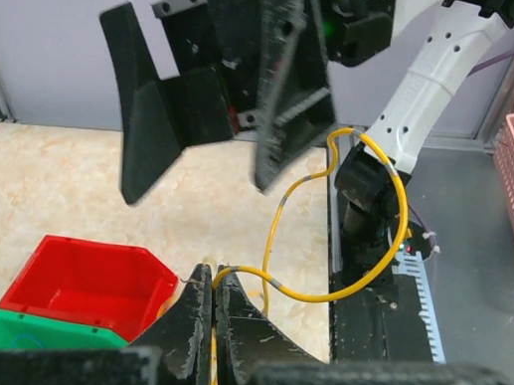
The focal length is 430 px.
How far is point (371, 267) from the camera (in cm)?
59.9
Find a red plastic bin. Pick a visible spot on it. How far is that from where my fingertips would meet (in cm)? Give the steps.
Where the fingertips would meet: at (214, 276), depth ≈ 14.9 cm
Red plastic bin: at (88, 283), depth ≈ 59.4 cm
Forward = object depth - fingertip depth = 59.4 - 14.9 = 44.5 cm
Right of the fingertips ≈ -17.4 cm
Down from the fingertips ≈ 6.7 cm
Total distance = √(forward² + right² + down²) = √(44.5² + (-17.4)² + 6.7²) = 48.2 cm
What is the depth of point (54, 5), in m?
0.801
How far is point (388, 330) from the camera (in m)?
0.535
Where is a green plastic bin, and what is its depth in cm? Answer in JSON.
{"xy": [16, 330], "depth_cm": 48.1}
